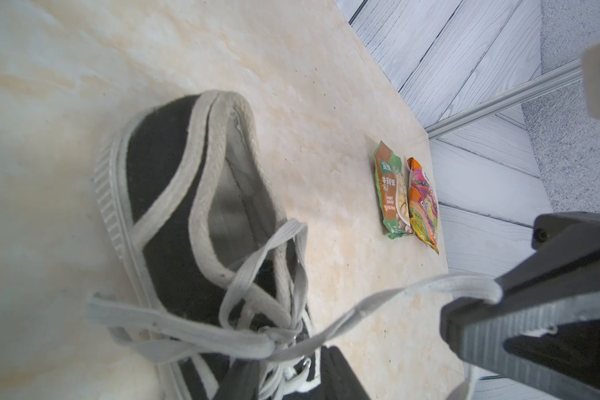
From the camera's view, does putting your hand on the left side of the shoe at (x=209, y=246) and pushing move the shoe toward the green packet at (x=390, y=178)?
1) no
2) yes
2
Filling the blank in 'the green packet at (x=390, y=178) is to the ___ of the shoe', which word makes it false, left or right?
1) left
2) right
1
